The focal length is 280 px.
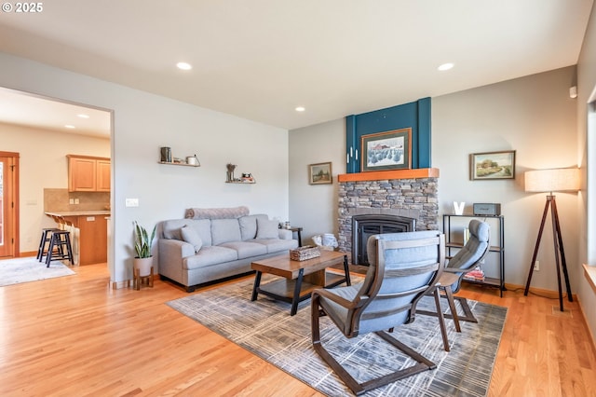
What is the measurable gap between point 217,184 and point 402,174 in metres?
3.25

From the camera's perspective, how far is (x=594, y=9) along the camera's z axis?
2207mm

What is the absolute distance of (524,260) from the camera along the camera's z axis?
3.61 meters

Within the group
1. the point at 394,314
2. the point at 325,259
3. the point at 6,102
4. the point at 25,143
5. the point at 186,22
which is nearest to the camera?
the point at 394,314

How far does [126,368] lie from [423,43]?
151 inches

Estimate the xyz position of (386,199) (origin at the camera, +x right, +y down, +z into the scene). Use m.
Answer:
(1.52, 0.02, 4.71)

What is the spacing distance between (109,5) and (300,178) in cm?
439

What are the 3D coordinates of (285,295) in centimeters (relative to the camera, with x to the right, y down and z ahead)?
(-14, 109, 310)

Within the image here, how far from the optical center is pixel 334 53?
9.78 ft

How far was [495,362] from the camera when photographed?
207 centimetres

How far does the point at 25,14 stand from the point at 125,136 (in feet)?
5.58

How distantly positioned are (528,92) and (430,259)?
321 centimetres

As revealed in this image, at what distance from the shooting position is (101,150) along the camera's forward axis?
687 centimetres

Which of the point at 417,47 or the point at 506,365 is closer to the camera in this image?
the point at 506,365

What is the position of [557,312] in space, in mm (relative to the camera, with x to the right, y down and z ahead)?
(2725, 1199, 2902)

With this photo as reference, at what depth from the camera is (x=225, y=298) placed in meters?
3.38

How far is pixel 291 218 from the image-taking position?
6.31 metres

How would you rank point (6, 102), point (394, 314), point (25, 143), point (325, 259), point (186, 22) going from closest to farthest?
point (394, 314) < point (186, 22) < point (325, 259) < point (6, 102) < point (25, 143)

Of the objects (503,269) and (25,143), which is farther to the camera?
(25,143)

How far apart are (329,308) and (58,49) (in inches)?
146

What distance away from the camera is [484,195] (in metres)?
3.88

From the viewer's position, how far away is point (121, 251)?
3.85 metres

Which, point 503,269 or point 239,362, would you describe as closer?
point 239,362
